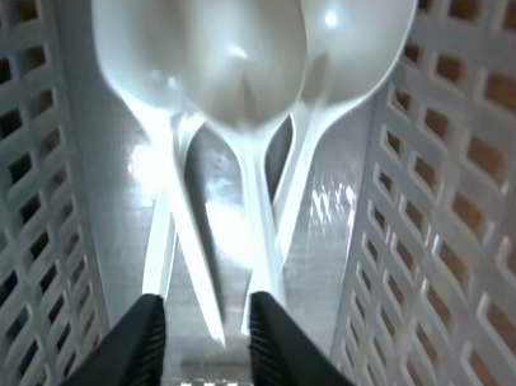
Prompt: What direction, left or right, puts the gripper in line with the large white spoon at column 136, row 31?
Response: Left.

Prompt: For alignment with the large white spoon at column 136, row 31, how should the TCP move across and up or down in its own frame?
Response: Left: 1.6 centimeters, then up: 6.1 centimeters.

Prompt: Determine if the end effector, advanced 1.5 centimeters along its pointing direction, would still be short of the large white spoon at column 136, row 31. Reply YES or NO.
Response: YES.

